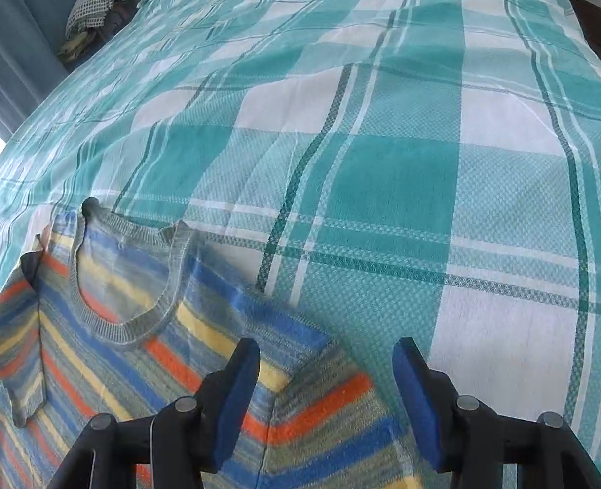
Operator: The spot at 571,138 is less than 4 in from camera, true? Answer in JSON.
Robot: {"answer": false}
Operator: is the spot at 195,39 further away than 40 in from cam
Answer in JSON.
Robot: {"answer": false}
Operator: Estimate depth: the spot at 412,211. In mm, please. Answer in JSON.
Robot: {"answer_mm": 154}
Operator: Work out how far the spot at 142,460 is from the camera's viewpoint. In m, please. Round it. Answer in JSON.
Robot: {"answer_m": 0.06}
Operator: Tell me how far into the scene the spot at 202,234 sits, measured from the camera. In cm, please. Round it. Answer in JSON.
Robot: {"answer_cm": 19}
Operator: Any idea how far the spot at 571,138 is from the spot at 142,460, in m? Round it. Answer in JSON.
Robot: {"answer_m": 0.28}
